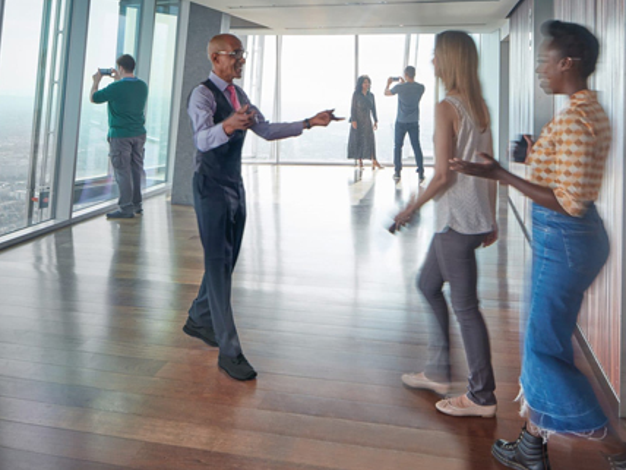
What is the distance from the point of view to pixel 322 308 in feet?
14.8

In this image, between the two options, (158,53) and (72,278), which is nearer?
(72,278)

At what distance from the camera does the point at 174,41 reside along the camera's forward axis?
9.31m

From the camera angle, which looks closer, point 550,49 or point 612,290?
point 550,49

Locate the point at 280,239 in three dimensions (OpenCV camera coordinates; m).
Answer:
(-0.31, 0.04, 6.78)

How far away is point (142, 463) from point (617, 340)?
1930 millimetres

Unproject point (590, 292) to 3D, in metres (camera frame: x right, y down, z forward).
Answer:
(1.41, 0.29, 3.74)

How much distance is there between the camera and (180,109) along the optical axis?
29.3 feet

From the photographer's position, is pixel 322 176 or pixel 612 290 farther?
pixel 322 176

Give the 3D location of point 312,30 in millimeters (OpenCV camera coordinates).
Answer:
(-13, -3282, 11742)

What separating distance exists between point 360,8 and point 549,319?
8165mm

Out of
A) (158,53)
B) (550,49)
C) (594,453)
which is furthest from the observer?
(158,53)

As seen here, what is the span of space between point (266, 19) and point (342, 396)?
825 centimetres

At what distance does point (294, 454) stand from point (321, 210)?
614 cm

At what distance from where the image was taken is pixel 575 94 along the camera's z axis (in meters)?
2.16

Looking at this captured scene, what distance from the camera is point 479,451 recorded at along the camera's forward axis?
2.66 metres

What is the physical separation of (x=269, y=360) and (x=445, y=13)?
311 inches

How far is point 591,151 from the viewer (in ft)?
6.79

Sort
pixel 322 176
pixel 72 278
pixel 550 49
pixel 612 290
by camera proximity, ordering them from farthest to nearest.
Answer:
1. pixel 322 176
2. pixel 72 278
3. pixel 612 290
4. pixel 550 49

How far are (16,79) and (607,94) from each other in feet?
16.1

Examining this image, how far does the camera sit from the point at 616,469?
2228 mm

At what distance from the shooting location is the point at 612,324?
3.14 metres

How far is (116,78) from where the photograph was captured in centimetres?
790
